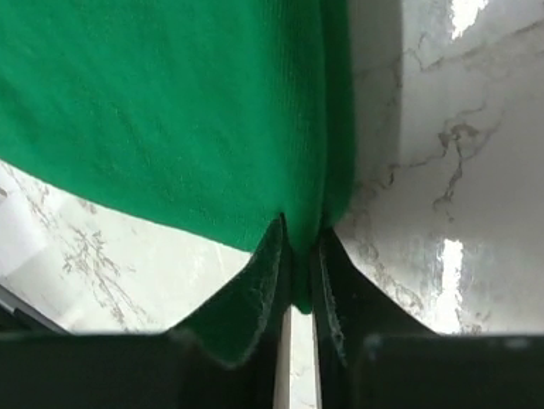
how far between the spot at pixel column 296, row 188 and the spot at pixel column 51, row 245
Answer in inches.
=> 8.9
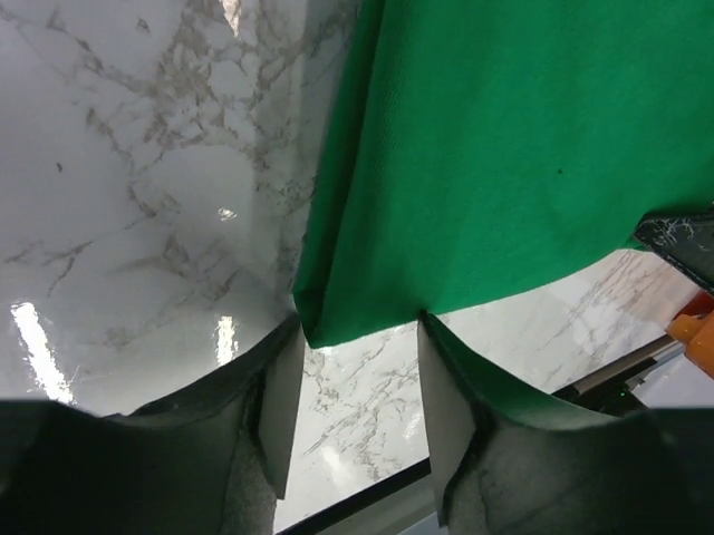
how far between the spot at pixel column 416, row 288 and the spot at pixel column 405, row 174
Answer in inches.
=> 1.8
